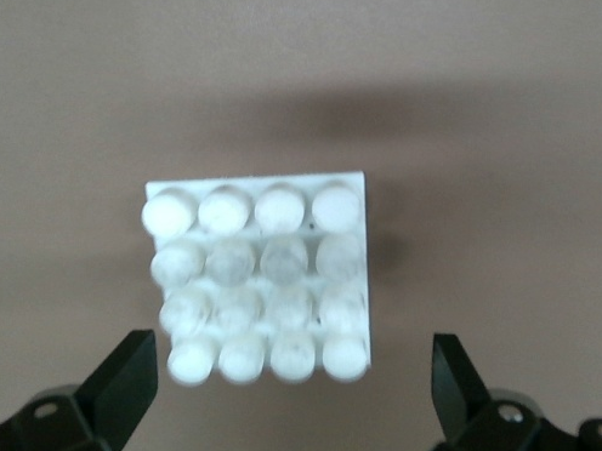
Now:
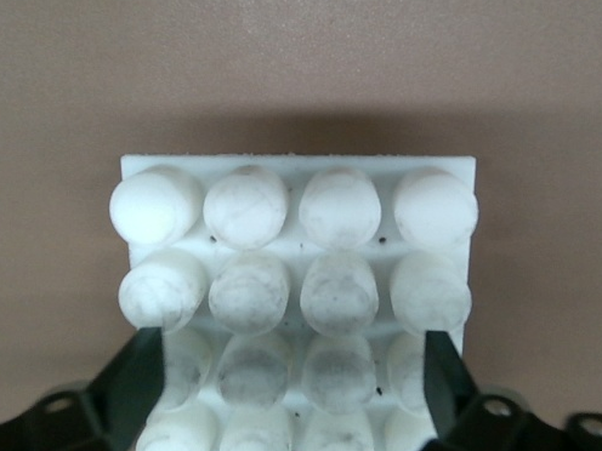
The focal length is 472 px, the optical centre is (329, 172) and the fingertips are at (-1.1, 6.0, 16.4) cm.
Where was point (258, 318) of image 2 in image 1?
[235, 277]
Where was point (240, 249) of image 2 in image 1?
[222, 236]
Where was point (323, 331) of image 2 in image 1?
[275, 283]
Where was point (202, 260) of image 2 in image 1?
[200, 243]
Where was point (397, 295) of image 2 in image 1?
[318, 259]
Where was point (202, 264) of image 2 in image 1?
[200, 246]
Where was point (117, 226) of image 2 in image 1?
[146, 227]
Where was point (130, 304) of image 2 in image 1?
[158, 273]
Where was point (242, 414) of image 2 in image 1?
[231, 336]
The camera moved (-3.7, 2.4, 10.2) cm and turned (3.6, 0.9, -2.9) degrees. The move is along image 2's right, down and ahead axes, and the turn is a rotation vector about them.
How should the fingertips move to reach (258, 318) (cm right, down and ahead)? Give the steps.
Match in image 1: (235, 277)
Lens distortion: small
Corrected for the turn = (235, 277) rotated by (-3.6, -0.9, 2.9) degrees = (220, 304)
Parallax in x = 220 - 258 = -38 px
Pixels from centre = 220 - 329 = -109 px
Depth = (focal length * move right - pixels from centre * move ahead) / parallax = (472 * (-3.7) - (-109) * 10.2) / (-38) = (-1746.4 - (-1111.8)) / (-38) = -634.6 / (-38) = 16.7 cm
Right of the camera = (x - centre x) * depth / focal length = (258 - 329) * 16.7 / 472 = -2.5 cm
Down from the camera = (y - centre y) * depth / focal length = (318 - 172) * 16.7 / 472 = 5.2 cm
From the fingertips = (right, down, depth) - fingertips = (-2.5, 5.2, 16.7) - (-1.1, 6.0, 16.4) = (-1.4, -0.8, 0.3) cm
Would the fingertips close on that exact spot? maybe
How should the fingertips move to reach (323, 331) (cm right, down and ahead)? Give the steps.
Match in image 1: (275, 283)
Lens distortion: small
Corrected for the turn = (275, 283) rotated by (-3.6, -0.9, 2.9) degrees = (260, 312)
Parallax in x = 260 - 323 = -63 px
Pixels from centre = 260 - 329 = -69 px
Depth = (focal length * move right - pixels from centre * move ahead) / parallax = (472 * (-3.7) - (-69) * 10.2) / (-63) = (-1746.4 - (-703.8)) / (-63) = -1042.6 / (-63) = 16.5 cm
Right of the camera = (x - centre x) * depth / focal length = (323 - 329) * 16.5 / 472 = -0.2 cm
Down from the camera = (y - centre y) * depth / focal length = (331 - 172) * 16.5 / 472 = 5.6 cm
From the fingertips = (right, down, depth) - fingertips = (-0.2, 5.6, 16.5) - (-1.1, 6.0, 16.4) = (0.9, -0.4, 0.1) cm
Would the fingertips close on that exact spot? yes
